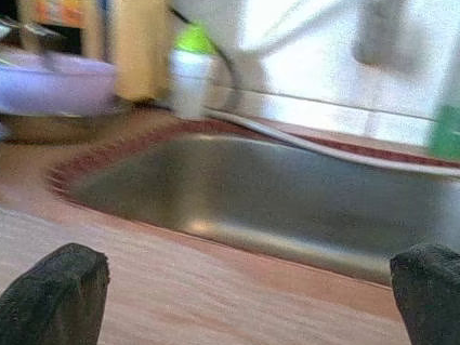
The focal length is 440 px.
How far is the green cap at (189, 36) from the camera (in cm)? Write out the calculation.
Physical size ≈ 4.0 cm
Edge pixels: (178, 35), (210, 40)
Size in pixels = √((210 - 178)² + (40 - 35)²) = 32 px
Distance = focal length · physical size / size in pixels = 440 · 4.0 / 32 = 55.0 cm
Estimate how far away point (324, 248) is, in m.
0.570
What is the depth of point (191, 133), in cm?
55.3
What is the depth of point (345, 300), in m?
0.209
